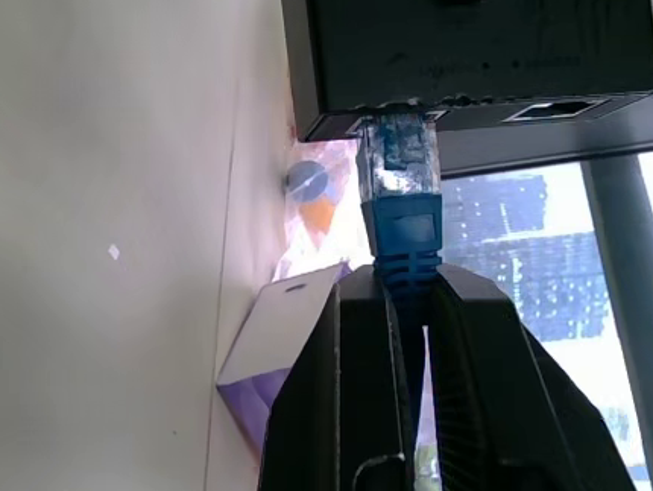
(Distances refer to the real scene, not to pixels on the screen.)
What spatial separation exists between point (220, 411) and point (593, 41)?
0.26 metres

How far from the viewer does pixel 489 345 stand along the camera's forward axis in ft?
0.23

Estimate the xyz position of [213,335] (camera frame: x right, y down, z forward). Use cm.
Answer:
(-5.8, 4.6, 30.3)

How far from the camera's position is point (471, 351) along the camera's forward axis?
0.224 ft

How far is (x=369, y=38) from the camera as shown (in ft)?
0.27

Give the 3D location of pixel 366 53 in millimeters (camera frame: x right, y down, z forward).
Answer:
(5, -26, 82)

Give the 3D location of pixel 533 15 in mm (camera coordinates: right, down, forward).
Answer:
(29, -32, 86)

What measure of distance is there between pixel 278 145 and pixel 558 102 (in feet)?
1.25

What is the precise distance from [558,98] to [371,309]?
0.132ft

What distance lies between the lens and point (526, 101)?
8.6cm

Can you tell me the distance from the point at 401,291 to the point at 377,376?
0.02m

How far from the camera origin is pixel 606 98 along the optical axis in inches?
3.52

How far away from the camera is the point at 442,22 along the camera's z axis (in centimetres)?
8.4

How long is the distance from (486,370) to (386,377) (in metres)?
0.01

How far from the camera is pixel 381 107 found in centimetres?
8.3

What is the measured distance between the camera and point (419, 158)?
90 mm

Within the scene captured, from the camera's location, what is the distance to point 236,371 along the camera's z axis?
0.997 ft
